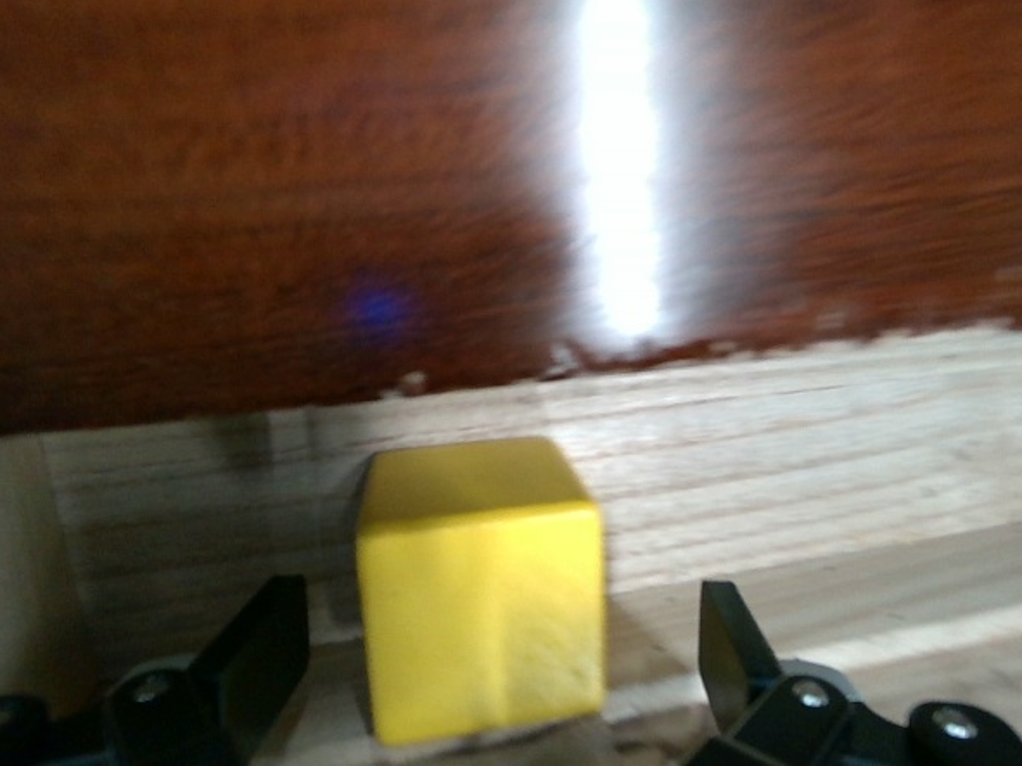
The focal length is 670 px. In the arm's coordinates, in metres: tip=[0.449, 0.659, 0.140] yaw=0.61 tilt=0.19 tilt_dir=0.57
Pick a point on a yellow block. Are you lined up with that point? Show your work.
Yellow block: at (481, 587)
Going straight down, the gripper lands at: (510, 597)
Offset right in the image ≈ -0.009 m
Offset up in the image ≈ 0.017 m
Image right, in the arm's axes = (cos(yaw), sin(yaw)) = (cos(0.61), sin(0.61)) = (0.820, 0.573)
Image up, in the arm's axes = (-sin(yaw), cos(yaw)) = (-0.573, 0.820)
Move = offset right · image right + offset up · image up = -0.009 · (0.820, 0.573) + 0.017 · (-0.573, 0.820) = (-0.017, 0.009) m
New position = tip + move = (0.449, 0.659) + (-0.017, 0.009) = (0.432, 0.668) m
Distance to move = √((-0.017)² + 0.009²) = 0.019 m
Lined up (within 0.02 m)? 0.019 < 0.02, so yes
